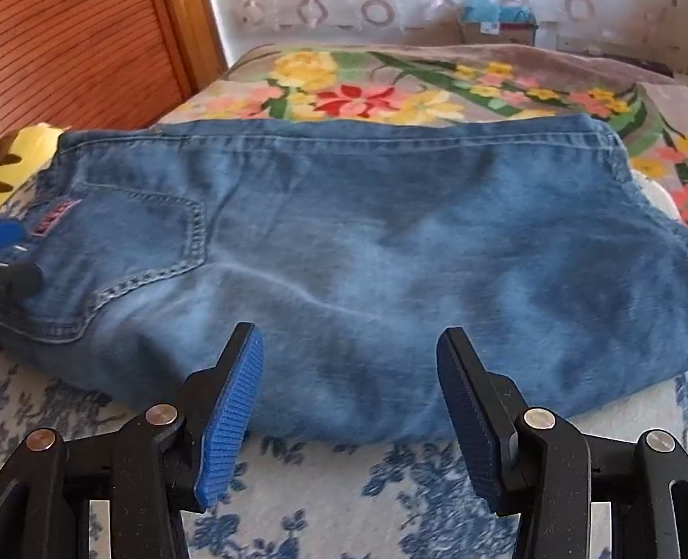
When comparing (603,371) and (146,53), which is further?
(146,53)

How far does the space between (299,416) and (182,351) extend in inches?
2.05

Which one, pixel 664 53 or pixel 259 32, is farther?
pixel 259 32

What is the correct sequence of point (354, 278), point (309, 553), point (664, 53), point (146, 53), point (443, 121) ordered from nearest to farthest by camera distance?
point (309, 553) → point (354, 278) → point (443, 121) → point (146, 53) → point (664, 53)

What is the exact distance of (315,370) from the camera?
16.1 centimetres

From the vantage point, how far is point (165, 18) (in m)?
1.033

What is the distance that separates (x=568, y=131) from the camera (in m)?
0.264

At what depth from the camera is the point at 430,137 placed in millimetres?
290

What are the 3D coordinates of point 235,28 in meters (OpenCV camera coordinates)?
(-0.595, -1.321, 1.950)

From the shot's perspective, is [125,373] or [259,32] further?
[259,32]

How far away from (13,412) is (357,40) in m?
2.043

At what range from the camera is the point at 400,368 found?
158mm

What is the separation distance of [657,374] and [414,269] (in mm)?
133

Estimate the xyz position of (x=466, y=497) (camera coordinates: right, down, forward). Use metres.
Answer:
(0.050, 0.093, 0.158)

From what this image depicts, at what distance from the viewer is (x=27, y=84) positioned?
69.6cm

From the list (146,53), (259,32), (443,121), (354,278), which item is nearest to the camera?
(354,278)

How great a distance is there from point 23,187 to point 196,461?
1.716 ft

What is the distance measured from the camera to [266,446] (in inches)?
7.42

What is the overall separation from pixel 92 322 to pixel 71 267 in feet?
0.165

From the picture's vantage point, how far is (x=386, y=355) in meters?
0.161

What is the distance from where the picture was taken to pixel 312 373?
0.528ft

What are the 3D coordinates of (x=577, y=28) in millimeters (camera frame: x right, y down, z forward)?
(1015, -1042, 1396)

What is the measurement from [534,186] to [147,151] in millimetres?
291
